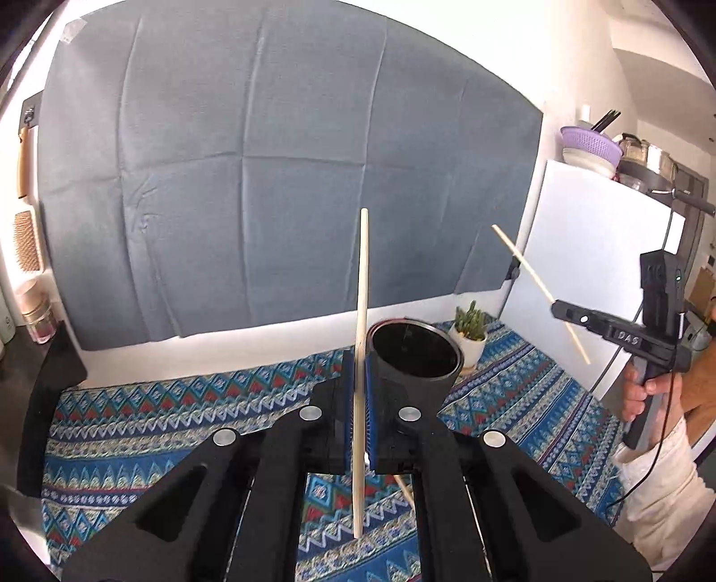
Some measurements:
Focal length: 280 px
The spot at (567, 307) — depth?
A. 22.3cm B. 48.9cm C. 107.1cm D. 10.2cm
A. 22.3cm

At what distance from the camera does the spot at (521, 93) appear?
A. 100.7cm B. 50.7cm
B. 50.7cm

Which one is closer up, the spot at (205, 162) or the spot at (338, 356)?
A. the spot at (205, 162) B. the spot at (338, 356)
A. the spot at (205, 162)

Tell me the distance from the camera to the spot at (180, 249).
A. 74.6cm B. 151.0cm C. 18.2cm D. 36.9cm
D. 36.9cm

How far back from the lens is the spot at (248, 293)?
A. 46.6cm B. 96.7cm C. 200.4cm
A. 46.6cm

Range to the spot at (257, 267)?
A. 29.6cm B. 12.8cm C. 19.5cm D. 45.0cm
D. 45.0cm

